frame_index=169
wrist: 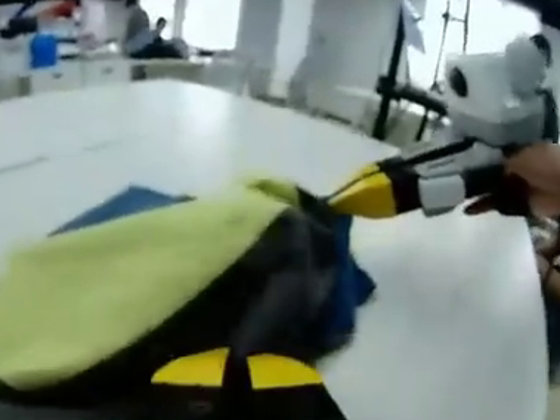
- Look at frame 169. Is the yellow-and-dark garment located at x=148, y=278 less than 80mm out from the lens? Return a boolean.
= False
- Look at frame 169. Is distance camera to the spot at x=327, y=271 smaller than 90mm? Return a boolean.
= False
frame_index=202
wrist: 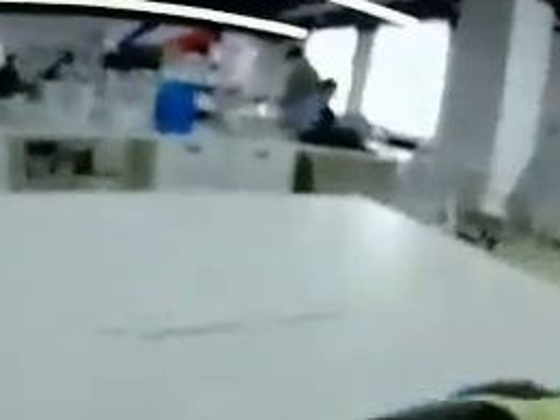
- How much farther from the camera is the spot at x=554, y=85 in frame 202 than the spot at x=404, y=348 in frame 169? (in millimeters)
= 4048
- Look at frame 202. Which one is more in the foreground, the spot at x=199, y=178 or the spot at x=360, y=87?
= spot at x=199, y=178
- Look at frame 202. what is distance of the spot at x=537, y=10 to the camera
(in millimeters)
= 3816
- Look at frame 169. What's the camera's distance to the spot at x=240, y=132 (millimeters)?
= 524
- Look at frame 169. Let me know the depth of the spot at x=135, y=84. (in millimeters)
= 895
